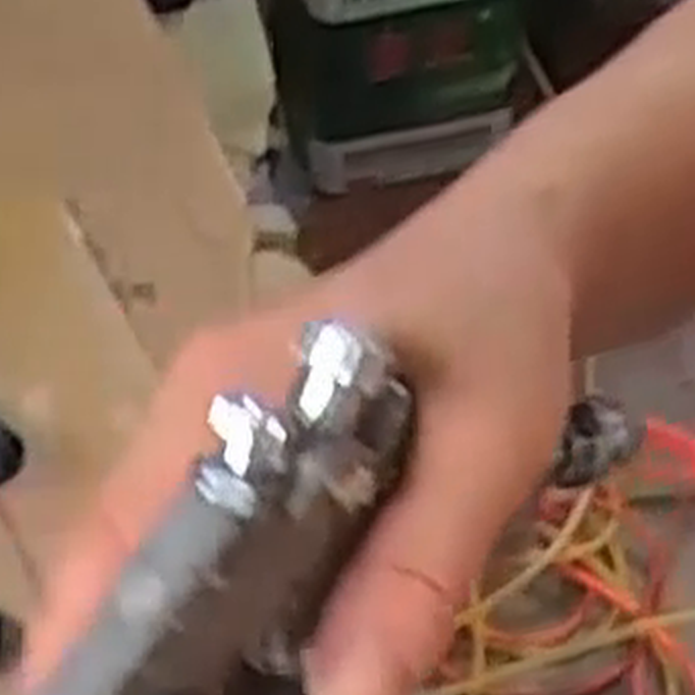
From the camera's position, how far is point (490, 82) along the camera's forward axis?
68.69 inches

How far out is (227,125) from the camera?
1.465 m

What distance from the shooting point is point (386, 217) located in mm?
1823

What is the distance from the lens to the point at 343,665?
266mm

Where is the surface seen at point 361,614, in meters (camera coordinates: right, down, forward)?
(0.002, 0.045, 0.269)

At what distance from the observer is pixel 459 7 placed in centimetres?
161.8

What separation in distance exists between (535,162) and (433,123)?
1413mm

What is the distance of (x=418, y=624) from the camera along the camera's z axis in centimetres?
26.9

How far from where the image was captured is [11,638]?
64.3cm

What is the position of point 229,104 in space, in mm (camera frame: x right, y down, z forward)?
(-106, -218, 1452)

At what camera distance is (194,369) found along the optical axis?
28.6 cm

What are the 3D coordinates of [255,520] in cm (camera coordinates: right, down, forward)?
(-1.4, 2.7, 25.2)

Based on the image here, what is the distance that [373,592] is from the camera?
0.270 meters

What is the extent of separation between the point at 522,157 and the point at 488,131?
1.460m
